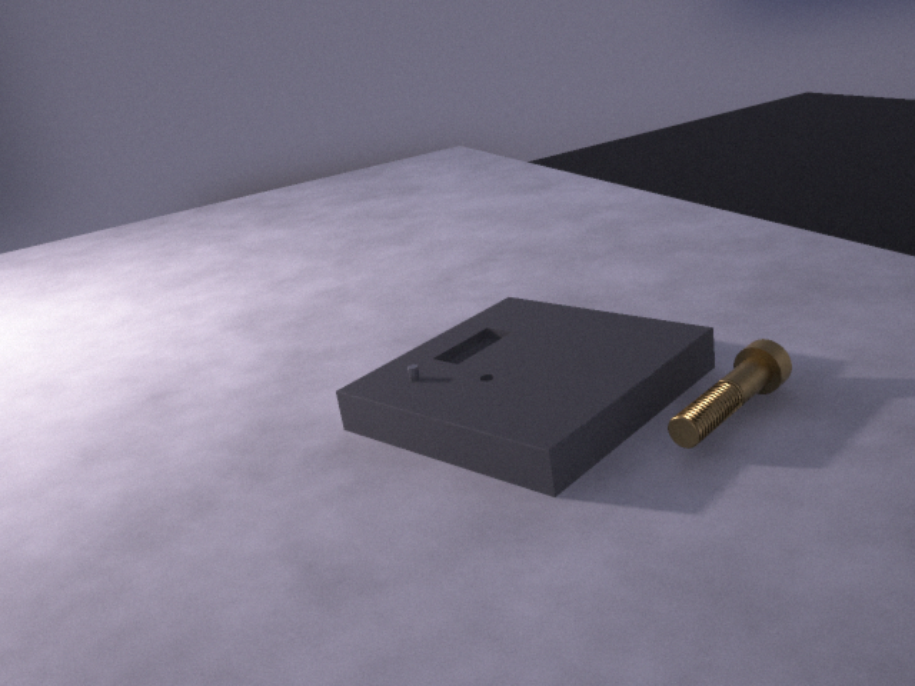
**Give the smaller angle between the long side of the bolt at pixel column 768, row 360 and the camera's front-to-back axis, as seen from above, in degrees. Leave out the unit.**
46

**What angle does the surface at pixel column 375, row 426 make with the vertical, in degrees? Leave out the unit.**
0

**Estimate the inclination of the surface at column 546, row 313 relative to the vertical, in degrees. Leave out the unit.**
90

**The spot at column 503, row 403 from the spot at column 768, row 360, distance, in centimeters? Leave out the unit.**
13

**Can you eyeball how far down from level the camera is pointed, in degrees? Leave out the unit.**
22

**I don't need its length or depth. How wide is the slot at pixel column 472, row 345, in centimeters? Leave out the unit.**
2

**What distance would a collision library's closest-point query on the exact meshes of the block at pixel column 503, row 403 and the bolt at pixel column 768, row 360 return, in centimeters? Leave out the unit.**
2

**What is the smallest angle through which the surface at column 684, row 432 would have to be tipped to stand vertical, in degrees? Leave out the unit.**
0

